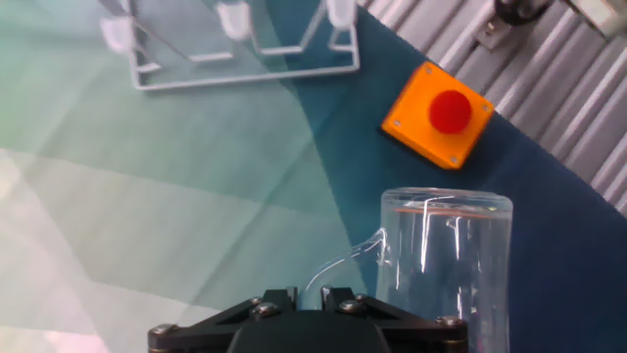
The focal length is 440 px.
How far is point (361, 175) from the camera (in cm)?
49.6
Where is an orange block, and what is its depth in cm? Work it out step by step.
Position in the image: (437, 115)
Endpoints: (402, 93), (476, 139)
Size in the image = √((476 − 402)² + (139 − 93)²) = 87 px
Real size ≈ 8.6 cm
Depth = focal length × real size / size in the image = 440 × 8.6 / 87 = 43.5 cm
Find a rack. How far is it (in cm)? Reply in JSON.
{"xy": [235, 44], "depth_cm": 49.5}
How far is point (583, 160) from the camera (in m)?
0.503
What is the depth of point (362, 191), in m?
0.495
